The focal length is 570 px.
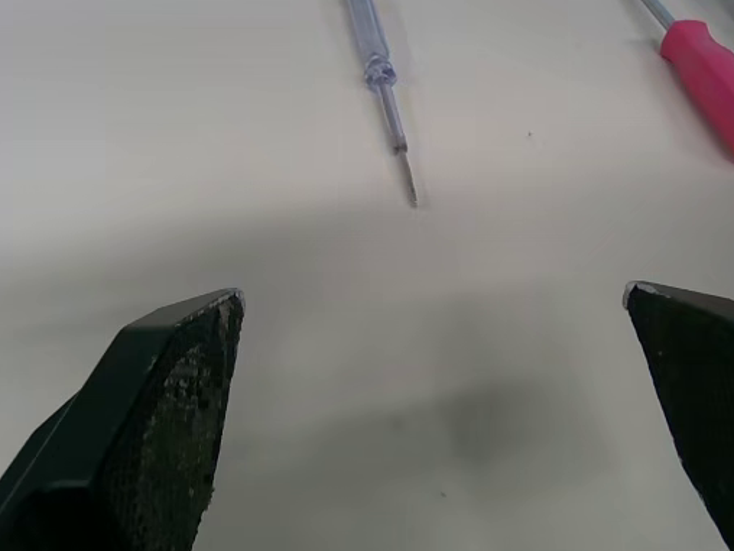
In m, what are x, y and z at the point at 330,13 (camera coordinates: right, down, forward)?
(-0.015, -0.104, 0.222)

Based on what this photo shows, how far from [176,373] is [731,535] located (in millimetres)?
75

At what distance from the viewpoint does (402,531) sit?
117mm

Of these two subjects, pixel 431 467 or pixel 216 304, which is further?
pixel 431 467

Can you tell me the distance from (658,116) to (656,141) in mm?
14

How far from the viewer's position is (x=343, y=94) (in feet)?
0.638

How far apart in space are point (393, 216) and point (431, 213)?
0.011 meters

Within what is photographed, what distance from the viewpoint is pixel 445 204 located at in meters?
0.170

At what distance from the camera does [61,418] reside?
6.2 centimetres

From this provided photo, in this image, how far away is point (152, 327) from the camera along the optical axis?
75mm

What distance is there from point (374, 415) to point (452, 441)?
0.061 feet

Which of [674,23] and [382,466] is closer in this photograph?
[382,466]

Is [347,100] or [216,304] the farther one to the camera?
[347,100]

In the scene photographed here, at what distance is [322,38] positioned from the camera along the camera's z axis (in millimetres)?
212

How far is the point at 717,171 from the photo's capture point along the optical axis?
0.625 ft

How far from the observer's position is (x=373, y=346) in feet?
0.459

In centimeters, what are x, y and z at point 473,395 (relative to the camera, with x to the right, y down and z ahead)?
(2.5, 2.8, 13.5)

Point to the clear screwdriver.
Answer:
(379, 84)
